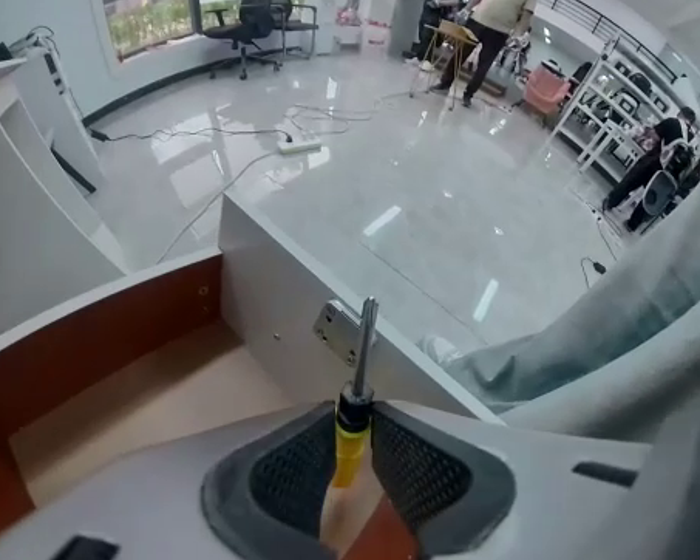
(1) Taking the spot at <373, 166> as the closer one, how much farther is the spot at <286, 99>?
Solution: Approximately 0.288 metres.
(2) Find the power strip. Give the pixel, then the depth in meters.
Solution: <300, 143>, 1.087 metres
